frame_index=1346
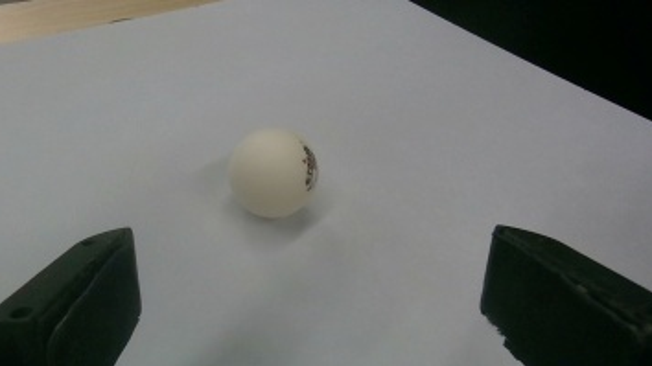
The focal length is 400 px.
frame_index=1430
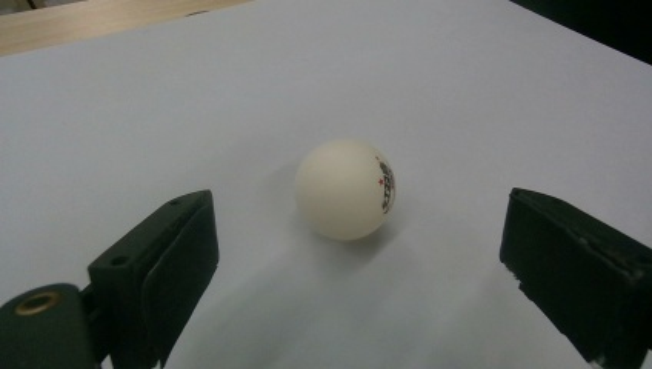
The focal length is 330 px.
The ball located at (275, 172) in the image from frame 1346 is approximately 3.7 centimeters in width.
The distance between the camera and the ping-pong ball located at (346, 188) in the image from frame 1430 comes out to 11.6 centimeters.
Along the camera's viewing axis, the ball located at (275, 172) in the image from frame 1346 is 16.2 centimeters out.
